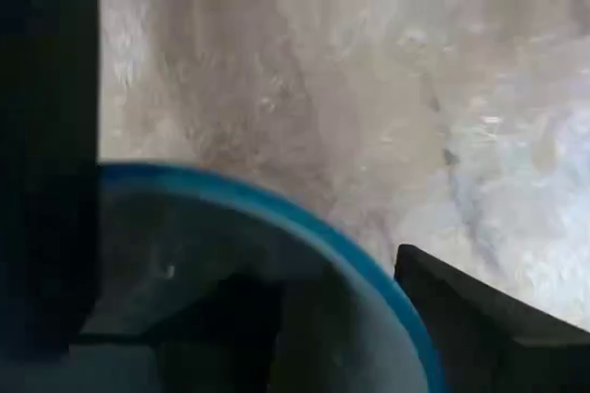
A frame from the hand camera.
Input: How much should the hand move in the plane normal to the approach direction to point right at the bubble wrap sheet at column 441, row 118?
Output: right 4.5 centimetres, up 3.5 centimetres
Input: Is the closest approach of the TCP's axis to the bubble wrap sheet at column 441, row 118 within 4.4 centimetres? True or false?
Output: false
